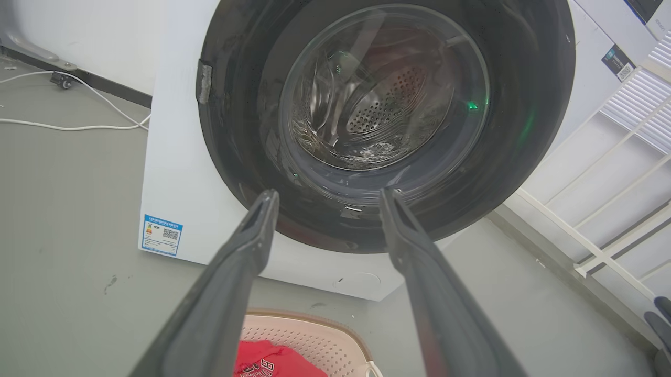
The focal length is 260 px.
[request] Checking: how far is point column 313, row 213 from my camera right now? In mm, please. Reply in plain English.
[reply] Maybe 475 mm.
[request] By how much does the camera's distance to point column 194, row 120 exceed its distance to point column 281, row 19? In mm, please. Reply in plain English.
[reply] Point column 194, row 120 is 72 mm farther back.
[request] Roughly how far is point column 194, row 120 from point column 281, row 19 in the actual scene? In mm, please. Reply in plain English.
[reply] 187 mm or so.
[request] depth of point column 375, row 14
In mm, please. Reply in plain English.
[reply] Point column 375, row 14 sits about 315 mm away.
